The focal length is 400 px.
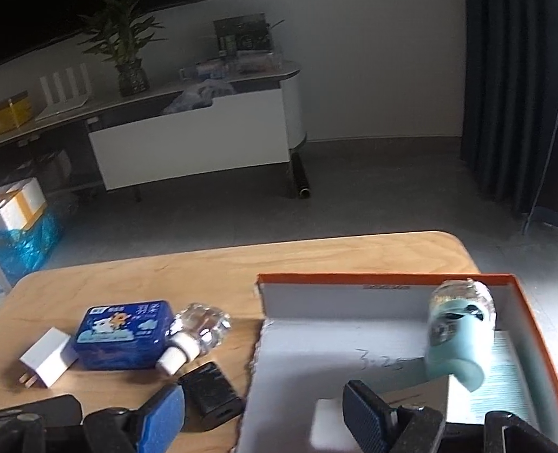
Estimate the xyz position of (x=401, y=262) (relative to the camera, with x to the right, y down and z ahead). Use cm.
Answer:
(13.1, 3.6, 42.2)

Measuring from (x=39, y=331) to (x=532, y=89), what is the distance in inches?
50.22

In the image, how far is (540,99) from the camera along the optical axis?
3.177 feet

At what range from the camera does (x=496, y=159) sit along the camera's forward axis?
1.240 m

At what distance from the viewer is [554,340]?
2.445ft

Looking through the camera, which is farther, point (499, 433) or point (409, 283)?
point (409, 283)

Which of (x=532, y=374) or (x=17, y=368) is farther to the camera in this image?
(x=17, y=368)

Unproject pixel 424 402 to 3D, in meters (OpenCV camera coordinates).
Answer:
(0.088, 0.101, 0.214)

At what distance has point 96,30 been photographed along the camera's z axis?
1.171m

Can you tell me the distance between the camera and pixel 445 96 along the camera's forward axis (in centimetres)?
149.8

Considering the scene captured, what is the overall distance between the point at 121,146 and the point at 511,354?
1171mm

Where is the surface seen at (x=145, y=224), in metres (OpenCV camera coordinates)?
(-0.467, -0.014, 1.376)

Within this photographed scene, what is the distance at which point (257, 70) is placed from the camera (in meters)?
1.268

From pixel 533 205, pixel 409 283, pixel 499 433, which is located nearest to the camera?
pixel 499 433

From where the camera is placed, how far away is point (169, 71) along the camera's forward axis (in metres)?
1.459

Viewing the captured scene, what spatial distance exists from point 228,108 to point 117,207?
0.684 meters

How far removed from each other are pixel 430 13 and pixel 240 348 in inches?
58.54

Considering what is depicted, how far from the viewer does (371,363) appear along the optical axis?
0.991 feet

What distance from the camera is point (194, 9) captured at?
1.340 metres

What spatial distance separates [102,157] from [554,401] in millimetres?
1261

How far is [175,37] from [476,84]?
3.651ft

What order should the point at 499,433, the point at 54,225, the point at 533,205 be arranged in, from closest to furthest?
the point at 499,433, the point at 533,205, the point at 54,225

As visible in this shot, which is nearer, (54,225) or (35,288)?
(35,288)
